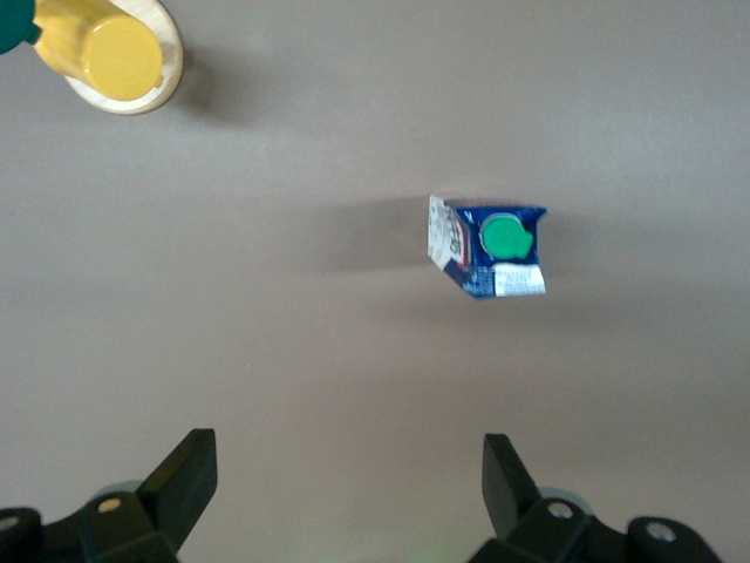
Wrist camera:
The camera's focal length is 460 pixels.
> Starting from the current fingertip position, how should the arm move in the gripper frame to reach the green cap at x=506, y=241? I need it in inches.
right: 4.2, up: 3.2 and forward: 7.5
